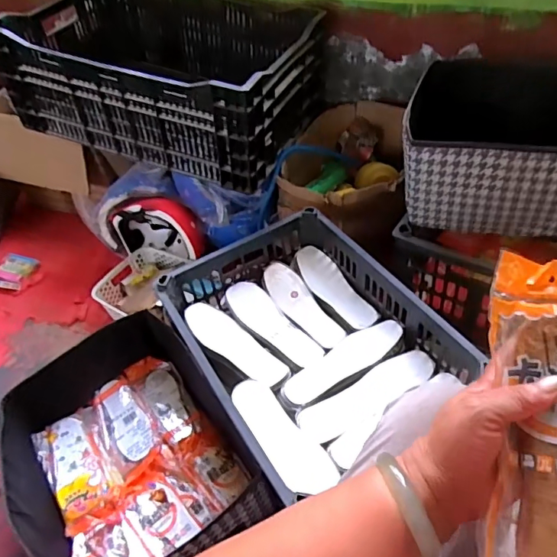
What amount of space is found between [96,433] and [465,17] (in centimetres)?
112.3

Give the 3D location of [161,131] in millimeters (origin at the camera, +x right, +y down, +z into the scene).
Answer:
(-236, -297, 1013)

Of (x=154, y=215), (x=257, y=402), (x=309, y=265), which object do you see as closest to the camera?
(x=257, y=402)

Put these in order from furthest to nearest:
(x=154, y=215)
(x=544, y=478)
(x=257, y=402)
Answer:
(x=154, y=215) → (x=257, y=402) → (x=544, y=478)

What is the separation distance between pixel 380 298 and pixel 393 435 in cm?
45.5

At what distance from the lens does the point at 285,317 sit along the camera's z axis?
90.8 cm

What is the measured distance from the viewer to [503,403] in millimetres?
305

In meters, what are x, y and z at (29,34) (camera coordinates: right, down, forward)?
(-0.527, -0.517, 1.078)

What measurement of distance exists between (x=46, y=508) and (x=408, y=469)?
2.402 feet

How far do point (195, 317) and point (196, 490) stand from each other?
298mm

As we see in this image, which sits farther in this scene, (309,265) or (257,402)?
(309,265)

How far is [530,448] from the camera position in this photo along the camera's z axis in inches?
12.21

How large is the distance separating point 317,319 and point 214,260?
0.219m

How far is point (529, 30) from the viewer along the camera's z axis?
99.7cm

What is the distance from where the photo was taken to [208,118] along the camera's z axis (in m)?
0.932

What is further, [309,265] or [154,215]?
[154,215]

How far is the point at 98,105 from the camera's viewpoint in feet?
3.373

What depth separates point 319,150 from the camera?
1166mm

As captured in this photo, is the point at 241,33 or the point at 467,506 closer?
the point at 467,506

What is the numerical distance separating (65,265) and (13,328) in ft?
0.674

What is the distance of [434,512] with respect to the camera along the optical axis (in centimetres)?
30.7

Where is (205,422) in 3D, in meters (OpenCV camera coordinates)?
(-0.138, 0.275, 0.951)

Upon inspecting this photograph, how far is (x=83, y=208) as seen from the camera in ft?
3.939
